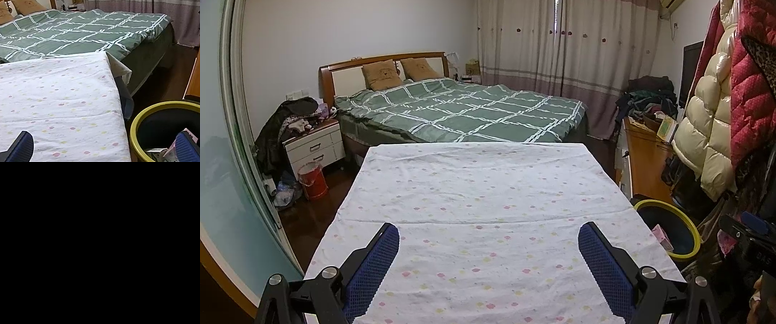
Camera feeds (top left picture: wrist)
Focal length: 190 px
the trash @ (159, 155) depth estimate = 399 millimetres
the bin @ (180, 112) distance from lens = 465 millimetres
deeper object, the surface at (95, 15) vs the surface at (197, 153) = The surface at (95, 15)
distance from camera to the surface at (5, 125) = 359 millimetres
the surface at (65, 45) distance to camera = 1354 millimetres
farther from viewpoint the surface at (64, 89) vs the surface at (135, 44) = The surface at (135, 44)
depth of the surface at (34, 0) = 2671 millimetres
